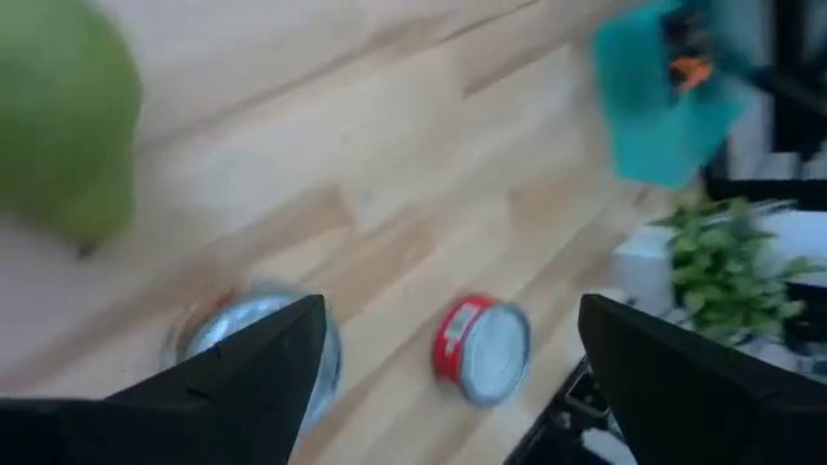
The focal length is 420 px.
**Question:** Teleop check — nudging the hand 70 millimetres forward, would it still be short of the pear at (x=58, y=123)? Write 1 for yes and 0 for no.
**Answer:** 0

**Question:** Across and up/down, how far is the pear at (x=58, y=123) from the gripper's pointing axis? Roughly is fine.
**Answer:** 5 inches to the left and 2 inches up

